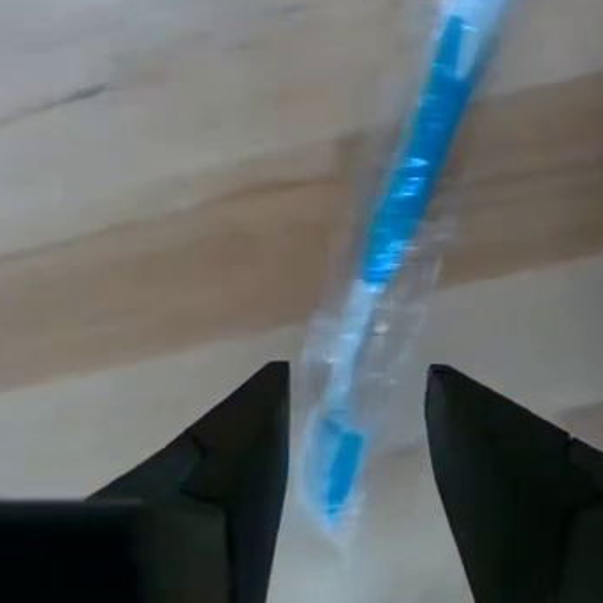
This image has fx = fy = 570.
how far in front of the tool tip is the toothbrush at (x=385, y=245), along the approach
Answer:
about 3.9 cm
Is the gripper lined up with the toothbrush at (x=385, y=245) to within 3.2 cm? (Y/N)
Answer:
Y
